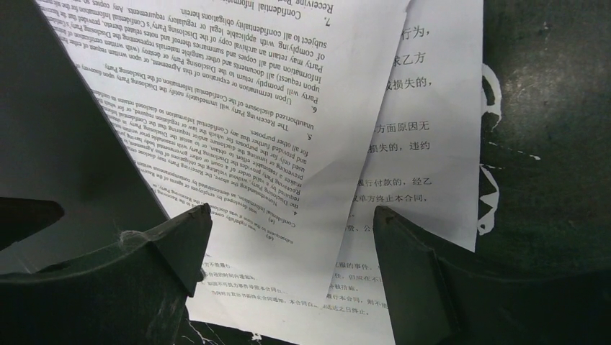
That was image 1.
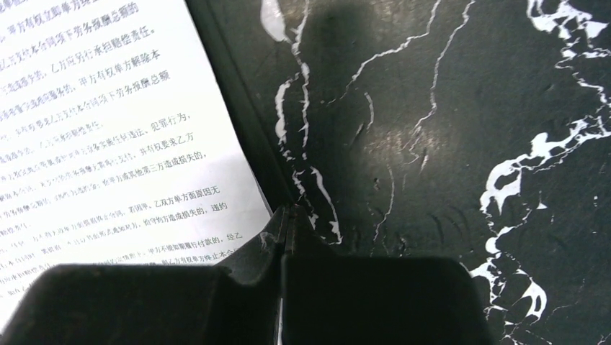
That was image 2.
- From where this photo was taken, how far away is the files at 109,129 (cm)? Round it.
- around 14 cm
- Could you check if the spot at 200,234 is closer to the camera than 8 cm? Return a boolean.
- false
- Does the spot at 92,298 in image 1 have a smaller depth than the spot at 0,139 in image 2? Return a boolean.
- true
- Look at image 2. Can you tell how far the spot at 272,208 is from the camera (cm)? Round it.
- around 16 cm
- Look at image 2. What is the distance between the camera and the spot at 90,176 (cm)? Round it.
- around 15 cm
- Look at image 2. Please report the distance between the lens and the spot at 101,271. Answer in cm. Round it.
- around 3 cm
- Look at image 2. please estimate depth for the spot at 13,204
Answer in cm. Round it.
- around 16 cm
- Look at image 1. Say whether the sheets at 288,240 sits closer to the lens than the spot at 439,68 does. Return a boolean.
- false
